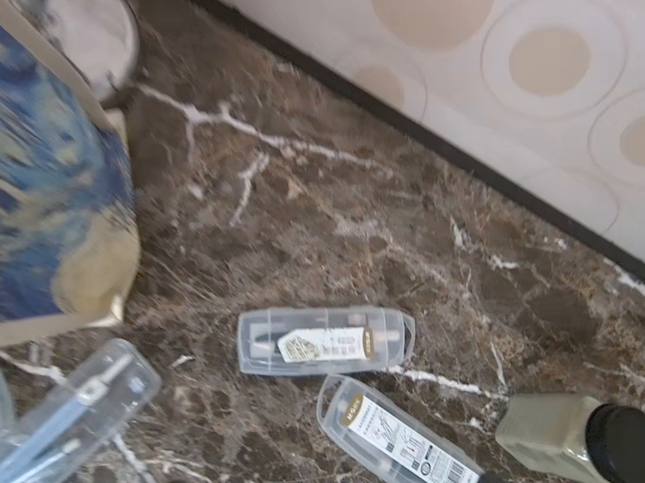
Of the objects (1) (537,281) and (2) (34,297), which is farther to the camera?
(1) (537,281)

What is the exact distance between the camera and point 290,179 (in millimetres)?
352

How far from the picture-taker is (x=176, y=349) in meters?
0.29

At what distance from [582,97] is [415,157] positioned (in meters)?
0.14

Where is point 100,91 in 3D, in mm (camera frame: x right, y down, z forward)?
(-175, -109, 328)

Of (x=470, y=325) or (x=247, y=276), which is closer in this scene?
(x=247, y=276)

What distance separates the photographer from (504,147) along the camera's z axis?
397 mm

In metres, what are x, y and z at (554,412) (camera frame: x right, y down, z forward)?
(0.159, 0.110, 0.264)

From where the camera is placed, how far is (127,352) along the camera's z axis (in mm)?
273

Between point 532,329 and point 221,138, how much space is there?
0.32 meters

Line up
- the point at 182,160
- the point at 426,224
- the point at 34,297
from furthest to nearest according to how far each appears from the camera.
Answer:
1. the point at 426,224
2. the point at 182,160
3. the point at 34,297

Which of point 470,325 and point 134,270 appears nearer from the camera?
point 134,270

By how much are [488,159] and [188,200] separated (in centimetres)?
28.6

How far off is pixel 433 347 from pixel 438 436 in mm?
65

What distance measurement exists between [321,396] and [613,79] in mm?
312

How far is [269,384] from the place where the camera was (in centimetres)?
29.3

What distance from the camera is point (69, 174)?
216 mm

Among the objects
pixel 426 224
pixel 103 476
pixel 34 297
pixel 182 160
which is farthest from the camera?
pixel 426 224

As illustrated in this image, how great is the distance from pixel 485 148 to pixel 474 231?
8.7 centimetres

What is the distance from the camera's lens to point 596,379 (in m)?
0.34

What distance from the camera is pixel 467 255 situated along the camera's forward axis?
361mm

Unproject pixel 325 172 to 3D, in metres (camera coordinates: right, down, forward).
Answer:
(0.003, -0.056, 0.361)

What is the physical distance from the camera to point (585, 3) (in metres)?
0.28
